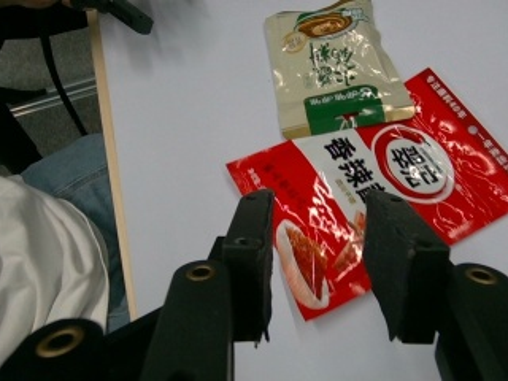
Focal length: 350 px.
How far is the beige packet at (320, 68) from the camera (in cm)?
37.4
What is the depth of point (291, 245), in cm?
28.0
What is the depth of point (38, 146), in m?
1.162
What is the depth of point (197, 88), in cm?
37.7
